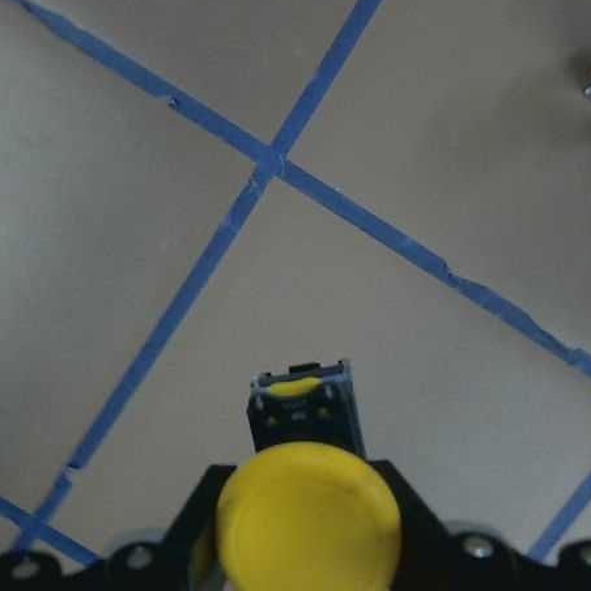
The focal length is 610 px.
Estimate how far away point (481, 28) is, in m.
0.296
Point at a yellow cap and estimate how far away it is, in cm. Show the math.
Pixel: (309, 518)
Edge pixels: (217, 516), (399, 516)
Apparent size = 399 - 217 = 182 px
Actual size: about 3.9 cm
Distance = focal length * actual size / apparent size = 610 * 3.9 / 182 = 13.1 cm
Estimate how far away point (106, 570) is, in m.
0.110
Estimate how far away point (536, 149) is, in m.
0.304
